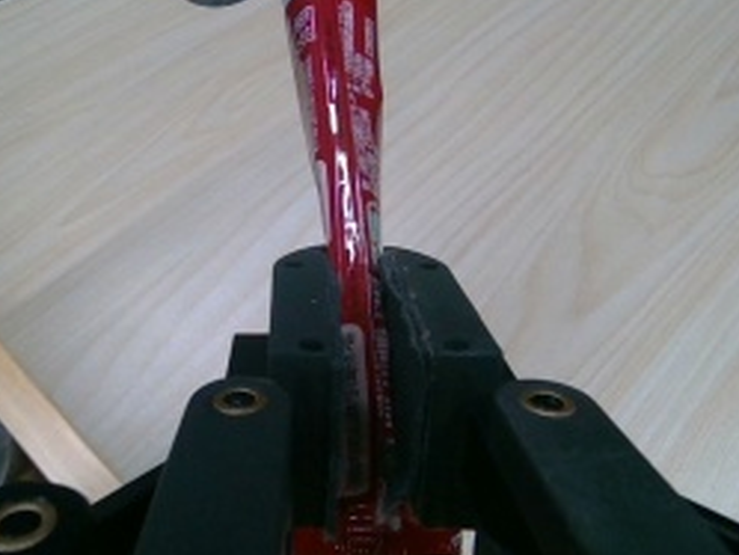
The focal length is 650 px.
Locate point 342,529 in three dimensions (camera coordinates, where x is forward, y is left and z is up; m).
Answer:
(0.090, 0.004, -0.035)

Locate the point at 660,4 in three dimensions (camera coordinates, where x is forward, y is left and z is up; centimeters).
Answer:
(38.5, -16.5, 15.6)

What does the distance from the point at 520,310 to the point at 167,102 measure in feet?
0.659

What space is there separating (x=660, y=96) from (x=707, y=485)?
7.78 inches

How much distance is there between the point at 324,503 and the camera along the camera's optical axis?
0.268ft

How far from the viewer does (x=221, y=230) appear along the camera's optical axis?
28.1 centimetres

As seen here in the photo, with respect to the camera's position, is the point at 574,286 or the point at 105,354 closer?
the point at 105,354

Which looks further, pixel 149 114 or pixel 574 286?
pixel 149 114

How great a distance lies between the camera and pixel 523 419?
0.072 metres

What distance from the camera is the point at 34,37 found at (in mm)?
344

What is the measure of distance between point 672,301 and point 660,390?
0.137ft

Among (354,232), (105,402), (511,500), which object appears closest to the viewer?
(511,500)

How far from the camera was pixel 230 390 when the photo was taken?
73 millimetres

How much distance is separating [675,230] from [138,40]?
0.949ft

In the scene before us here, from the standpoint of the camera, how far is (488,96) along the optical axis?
0.335 metres

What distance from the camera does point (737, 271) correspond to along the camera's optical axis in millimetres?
286

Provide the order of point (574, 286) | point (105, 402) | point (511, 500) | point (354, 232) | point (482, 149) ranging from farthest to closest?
point (482, 149) → point (574, 286) → point (105, 402) → point (354, 232) → point (511, 500)

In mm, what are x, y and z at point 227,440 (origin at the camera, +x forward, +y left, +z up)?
(65, 15, -17)

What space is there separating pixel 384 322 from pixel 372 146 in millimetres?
34

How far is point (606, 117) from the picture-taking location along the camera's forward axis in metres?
0.332

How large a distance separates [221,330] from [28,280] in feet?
0.289

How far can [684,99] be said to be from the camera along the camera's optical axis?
0.343m

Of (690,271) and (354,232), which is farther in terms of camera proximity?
(690,271)
